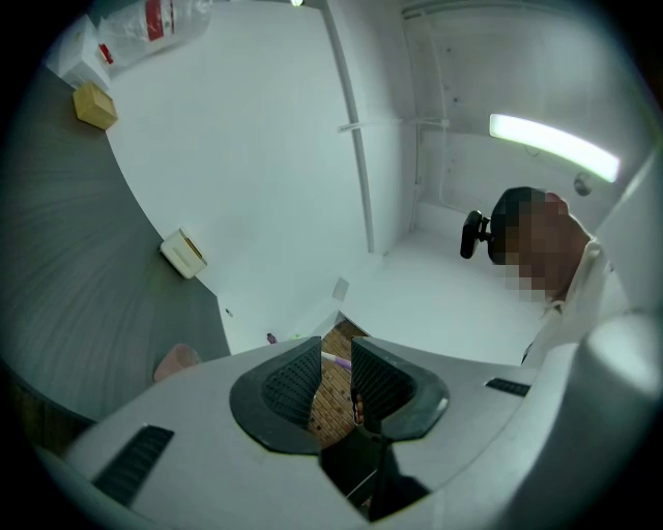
What is the distance between the camera and pixel column 426, row 243?
=> Seen from the camera, pixel column 426, row 243 lies at a depth of 173.7 centimetres.
Looking at this photo, what's the depth of pixel column 205, row 231?
=> The distance between the lens and pixel column 205, row 231 is 63.5 centimetres.
Is pixel column 328, row 214 in excess of 200 centimetres from the lens?
=> No.
